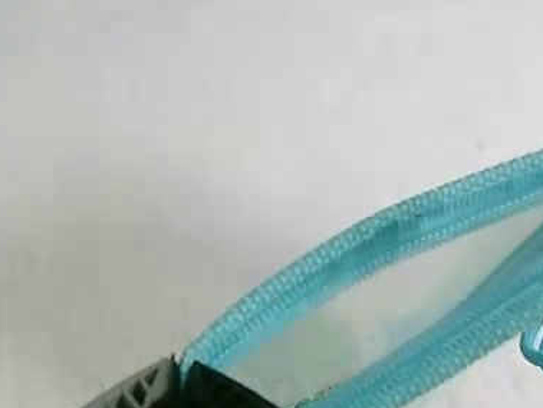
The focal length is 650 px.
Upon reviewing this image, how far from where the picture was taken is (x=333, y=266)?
0.142 metres

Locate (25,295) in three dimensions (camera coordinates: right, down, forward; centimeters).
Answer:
(-12.7, 4.7, 32.4)

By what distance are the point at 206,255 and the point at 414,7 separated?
0.202m

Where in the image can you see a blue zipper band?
(375, 242)

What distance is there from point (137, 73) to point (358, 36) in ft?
0.440

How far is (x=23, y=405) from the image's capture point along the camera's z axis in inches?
11.87

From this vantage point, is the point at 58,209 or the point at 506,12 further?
the point at 506,12

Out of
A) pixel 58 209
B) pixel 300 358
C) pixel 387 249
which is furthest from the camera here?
pixel 58 209

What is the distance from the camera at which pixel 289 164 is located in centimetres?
36.5

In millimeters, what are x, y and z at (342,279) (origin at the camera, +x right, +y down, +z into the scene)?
(16, 17, 144)

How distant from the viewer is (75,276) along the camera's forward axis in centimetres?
33.0

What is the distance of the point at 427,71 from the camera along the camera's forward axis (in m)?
0.395

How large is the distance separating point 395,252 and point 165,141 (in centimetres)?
24.1

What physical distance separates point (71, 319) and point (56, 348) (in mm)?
16

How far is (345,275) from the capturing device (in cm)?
14.3

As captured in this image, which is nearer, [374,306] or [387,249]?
[387,249]

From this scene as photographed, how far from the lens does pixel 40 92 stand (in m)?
0.373

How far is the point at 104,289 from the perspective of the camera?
32.8cm
